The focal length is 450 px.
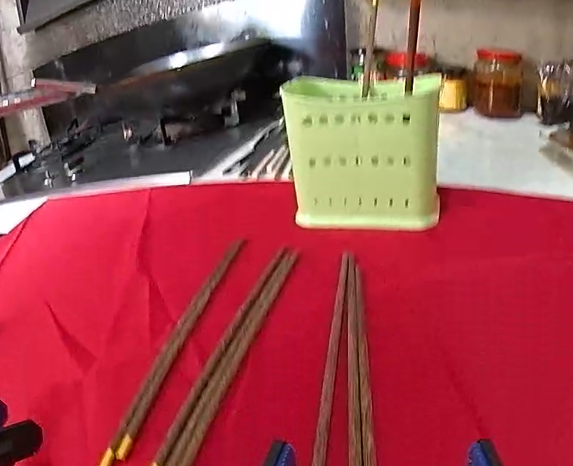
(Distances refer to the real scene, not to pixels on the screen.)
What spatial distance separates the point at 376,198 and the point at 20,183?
0.848 metres

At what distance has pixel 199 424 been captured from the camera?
25.2 cm

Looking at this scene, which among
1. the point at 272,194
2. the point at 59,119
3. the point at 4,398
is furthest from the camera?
the point at 59,119

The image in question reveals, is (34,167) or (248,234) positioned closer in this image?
(248,234)

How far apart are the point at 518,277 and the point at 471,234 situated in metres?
0.075

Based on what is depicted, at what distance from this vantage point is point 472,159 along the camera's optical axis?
1.899ft

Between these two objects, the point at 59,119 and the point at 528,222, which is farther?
the point at 59,119

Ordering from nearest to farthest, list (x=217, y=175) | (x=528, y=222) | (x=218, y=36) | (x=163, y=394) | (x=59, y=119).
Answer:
(x=163, y=394) → (x=528, y=222) → (x=217, y=175) → (x=218, y=36) → (x=59, y=119)

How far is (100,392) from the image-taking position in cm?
29.6

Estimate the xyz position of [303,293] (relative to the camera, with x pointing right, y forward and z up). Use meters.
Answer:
(0.013, 0.354, -0.048)

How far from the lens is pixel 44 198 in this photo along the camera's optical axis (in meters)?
0.751

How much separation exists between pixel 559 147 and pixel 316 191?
1.182 feet

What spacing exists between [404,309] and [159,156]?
57.4 cm

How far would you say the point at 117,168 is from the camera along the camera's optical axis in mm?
756

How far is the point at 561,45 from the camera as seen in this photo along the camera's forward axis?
701 millimetres

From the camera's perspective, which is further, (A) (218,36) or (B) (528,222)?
(A) (218,36)

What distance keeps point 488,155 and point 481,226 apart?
236 mm

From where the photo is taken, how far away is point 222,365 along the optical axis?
0.292 m

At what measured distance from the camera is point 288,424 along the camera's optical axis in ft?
0.798

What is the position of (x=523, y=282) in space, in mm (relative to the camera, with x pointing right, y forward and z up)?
(186, 319, -33)

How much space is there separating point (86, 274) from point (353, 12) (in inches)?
27.63

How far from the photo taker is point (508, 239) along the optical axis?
377 mm

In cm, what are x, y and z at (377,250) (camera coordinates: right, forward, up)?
(8.0, 39.0, -1.5)
